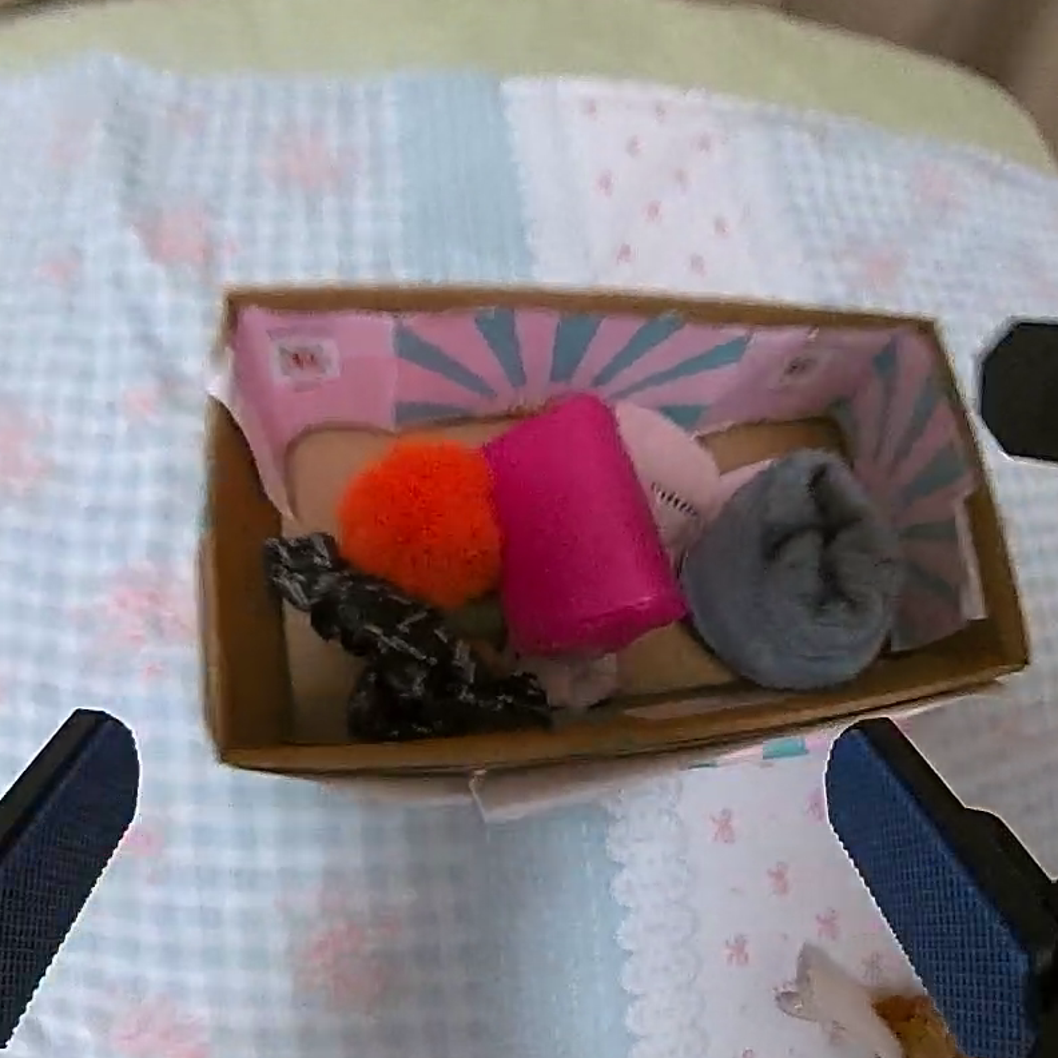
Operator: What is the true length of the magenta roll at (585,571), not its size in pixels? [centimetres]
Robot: Roughly 9.7 cm
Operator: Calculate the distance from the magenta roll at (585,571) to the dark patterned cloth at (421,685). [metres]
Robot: Roughly 0.074 m
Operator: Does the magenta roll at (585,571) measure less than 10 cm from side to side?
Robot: Yep
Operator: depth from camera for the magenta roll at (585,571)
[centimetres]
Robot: Roughly 30.4 cm
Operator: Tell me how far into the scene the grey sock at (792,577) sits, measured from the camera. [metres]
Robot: Roughly 0.276 m
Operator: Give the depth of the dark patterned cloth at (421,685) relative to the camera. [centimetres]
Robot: Roughly 28.9 cm
